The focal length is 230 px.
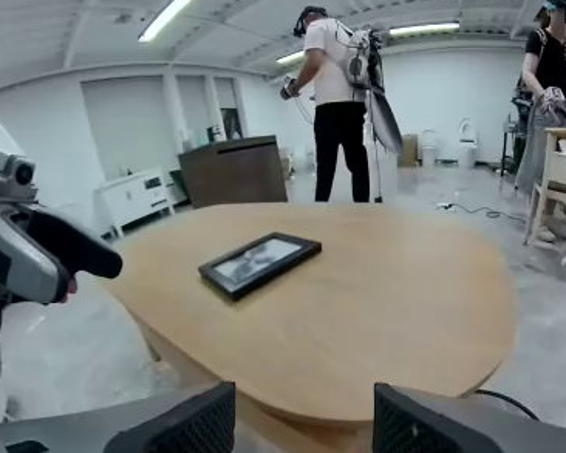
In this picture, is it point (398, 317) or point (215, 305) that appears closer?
point (398, 317)

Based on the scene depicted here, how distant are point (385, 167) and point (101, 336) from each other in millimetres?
3284

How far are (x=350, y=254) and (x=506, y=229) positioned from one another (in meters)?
1.703

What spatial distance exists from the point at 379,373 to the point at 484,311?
124 mm

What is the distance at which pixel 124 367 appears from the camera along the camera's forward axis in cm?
72.3

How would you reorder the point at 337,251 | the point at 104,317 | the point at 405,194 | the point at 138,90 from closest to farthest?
the point at 337,251 → the point at 104,317 → the point at 405,194 → the point at 138,90

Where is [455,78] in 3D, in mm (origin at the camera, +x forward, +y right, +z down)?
(3593, 3210, -3049)

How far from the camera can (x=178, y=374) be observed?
664 millimetres

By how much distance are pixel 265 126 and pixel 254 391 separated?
6264mm

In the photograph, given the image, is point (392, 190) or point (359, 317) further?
point (392, 190)

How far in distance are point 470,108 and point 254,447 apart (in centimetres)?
572.0

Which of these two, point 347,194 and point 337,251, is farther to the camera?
point 347,194

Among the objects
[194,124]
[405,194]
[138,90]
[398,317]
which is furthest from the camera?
[194,124]

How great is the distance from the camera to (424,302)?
19.2 centimetres

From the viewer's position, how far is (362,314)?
197 mm

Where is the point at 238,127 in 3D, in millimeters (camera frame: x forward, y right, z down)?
(5439, -1040, -2350)

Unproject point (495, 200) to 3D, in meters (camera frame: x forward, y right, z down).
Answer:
(1.822, 2.083, -0.359)

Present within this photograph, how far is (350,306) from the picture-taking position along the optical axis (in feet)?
0.691

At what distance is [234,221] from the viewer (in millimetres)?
608

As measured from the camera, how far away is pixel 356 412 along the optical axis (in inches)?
4.37

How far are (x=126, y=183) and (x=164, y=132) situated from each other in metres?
1.478

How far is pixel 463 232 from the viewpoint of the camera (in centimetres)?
31.8

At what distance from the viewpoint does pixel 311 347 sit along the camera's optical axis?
0.172 meters
